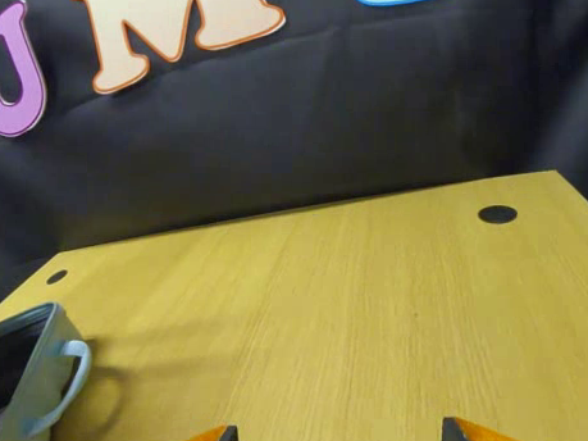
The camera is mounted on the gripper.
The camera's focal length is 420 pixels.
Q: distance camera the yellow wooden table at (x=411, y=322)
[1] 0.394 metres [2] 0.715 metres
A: 1
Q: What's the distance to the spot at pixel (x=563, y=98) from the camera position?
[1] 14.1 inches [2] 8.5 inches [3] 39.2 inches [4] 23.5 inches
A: 4
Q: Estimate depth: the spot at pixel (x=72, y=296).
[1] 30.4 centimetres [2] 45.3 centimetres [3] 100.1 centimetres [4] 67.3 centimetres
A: 4
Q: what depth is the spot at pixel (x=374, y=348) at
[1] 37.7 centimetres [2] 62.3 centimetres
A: 1
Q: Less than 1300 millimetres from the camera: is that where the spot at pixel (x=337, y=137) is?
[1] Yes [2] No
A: 1
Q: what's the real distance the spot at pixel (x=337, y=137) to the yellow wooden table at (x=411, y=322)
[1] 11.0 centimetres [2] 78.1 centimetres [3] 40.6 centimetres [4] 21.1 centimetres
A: 3
